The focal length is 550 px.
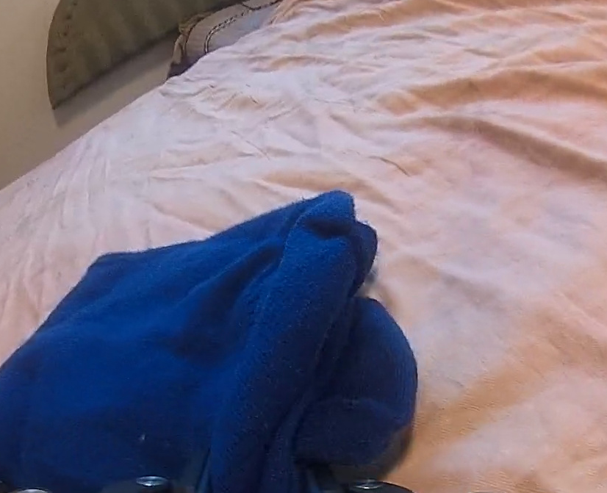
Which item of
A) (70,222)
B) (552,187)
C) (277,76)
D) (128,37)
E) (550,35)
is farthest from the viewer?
(128,37)

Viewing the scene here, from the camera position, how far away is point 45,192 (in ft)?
1.886

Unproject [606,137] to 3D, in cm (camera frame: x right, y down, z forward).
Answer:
(14.2, -5.6, 22.7)

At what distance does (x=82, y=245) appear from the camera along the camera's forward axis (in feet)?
1.276

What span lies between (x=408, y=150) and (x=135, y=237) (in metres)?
0.185

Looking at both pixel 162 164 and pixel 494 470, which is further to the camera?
pixel 162 164

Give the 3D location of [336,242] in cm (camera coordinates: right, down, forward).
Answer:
(0.9, -0.1, 14.7)

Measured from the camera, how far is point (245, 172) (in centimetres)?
35.9

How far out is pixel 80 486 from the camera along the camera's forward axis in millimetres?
148

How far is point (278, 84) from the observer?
48.6 cm

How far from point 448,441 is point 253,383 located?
6.6 centimetres

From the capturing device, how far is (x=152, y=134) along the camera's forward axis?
0.545 metres

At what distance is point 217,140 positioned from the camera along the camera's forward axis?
43.5 cm

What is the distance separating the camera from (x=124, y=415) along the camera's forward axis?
6.25 inches

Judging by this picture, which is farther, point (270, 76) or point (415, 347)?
point (270, 76)

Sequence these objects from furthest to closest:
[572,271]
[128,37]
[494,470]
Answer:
[128,37], [572,271], [494,470]

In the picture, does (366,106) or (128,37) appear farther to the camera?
(128,37)

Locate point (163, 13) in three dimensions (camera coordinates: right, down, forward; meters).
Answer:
(-0.378, -0.675, 1.424)

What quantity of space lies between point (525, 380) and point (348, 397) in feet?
0.204

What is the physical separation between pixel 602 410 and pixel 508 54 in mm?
285

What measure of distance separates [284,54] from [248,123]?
16.8 centimetres

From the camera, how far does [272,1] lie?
1.214m

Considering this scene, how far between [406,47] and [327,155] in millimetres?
172
